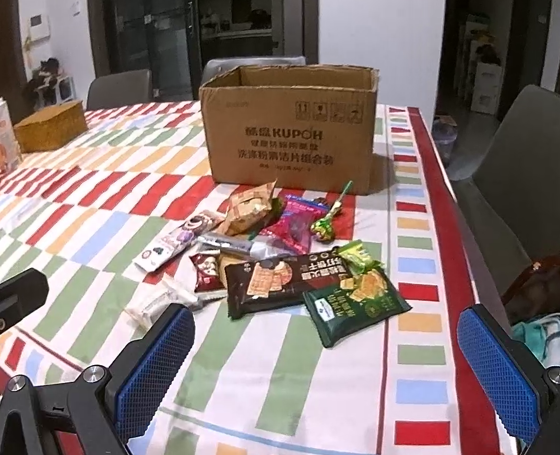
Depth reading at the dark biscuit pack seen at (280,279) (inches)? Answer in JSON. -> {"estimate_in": 11.9}
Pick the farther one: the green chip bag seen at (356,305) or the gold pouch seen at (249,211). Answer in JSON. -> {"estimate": "gold pouch"}
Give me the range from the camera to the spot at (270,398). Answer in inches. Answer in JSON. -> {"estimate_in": 8.6}
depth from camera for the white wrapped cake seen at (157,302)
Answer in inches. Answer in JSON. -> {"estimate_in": 10.8}
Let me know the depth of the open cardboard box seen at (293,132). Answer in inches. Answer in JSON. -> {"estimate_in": 15.6}
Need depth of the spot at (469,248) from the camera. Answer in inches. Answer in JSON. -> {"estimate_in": 12.8}
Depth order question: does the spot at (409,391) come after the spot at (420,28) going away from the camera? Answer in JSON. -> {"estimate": false}
